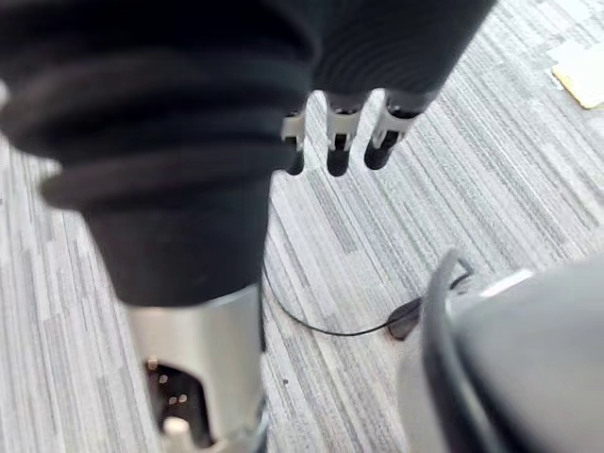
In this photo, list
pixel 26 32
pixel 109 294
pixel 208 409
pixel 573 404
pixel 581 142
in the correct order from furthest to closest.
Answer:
pixel 109 294
pixel 581 142
pixel 573 404
pixel 208 409
pixel 26 32

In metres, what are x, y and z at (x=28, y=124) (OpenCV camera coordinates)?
(-0.069, -0.030, 0.073)

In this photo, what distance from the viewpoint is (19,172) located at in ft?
3.298

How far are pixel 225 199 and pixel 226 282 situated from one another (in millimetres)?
31

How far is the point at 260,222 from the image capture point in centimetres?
9.1

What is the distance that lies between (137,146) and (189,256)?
3.6cm

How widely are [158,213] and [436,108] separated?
70.0 centimetres

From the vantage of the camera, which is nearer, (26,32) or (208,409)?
(26,32)

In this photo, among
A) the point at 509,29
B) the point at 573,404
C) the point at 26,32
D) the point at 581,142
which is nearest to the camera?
the point at 26,32

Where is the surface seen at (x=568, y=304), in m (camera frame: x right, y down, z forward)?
(0.183, 0.045, 0.186)

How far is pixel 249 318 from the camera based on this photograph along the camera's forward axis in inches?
4.29

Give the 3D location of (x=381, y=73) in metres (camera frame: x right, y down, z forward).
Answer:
(0.021, -0.039, 0.068)

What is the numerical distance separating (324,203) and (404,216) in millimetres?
176

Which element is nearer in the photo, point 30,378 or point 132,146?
point 132,146

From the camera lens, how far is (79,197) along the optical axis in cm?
8.3

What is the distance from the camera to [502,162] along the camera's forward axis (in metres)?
0.563

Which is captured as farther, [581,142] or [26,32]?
[581,142]

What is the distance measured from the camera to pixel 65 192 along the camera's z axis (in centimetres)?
8.4

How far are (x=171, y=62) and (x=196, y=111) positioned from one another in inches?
0.47

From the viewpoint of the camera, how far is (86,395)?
2.381 ft

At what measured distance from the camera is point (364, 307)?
1.913 ft

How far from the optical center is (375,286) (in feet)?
1.922

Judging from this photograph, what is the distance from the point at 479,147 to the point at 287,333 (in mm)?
558
